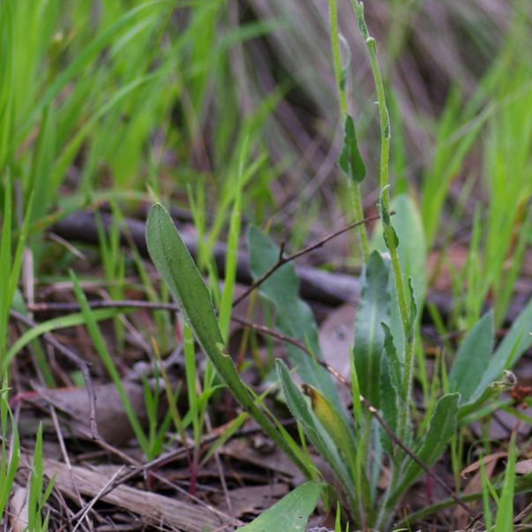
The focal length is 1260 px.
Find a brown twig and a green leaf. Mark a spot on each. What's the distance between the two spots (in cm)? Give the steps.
Brown twig: at (302, 253), depth ≈ 53.1 cm
Green leaf: at (206, 318), depth ≈ 50.0 cm
Offset in the image plane ≈ 4.3 cm
Depth offset = 53.1 − 50.0 = 3.1 cm
Straight-line distance = √(offset in the image plane² + depth offset²) = √(4.3² + 3.1²) = 5.3 cm
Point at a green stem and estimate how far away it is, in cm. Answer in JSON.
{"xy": [387, 231], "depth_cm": 47.5}
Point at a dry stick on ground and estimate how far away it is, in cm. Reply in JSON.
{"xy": [307, 277], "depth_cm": 66.6}
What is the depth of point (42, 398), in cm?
57.3
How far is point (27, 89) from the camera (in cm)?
66.6
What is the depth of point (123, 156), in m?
0.723
